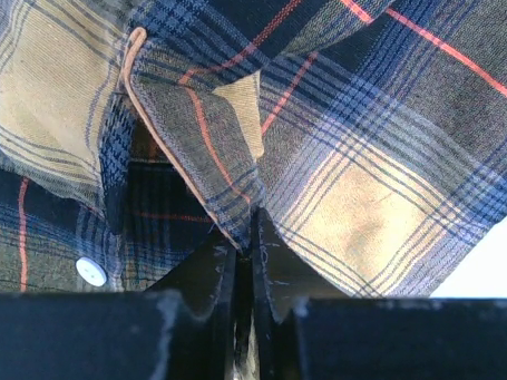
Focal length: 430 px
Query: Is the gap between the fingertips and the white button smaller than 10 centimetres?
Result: Yes.
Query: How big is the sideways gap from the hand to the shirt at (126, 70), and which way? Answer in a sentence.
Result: Laterally, the shirt lies away from the gripper tips by 3 centimetres to the left.
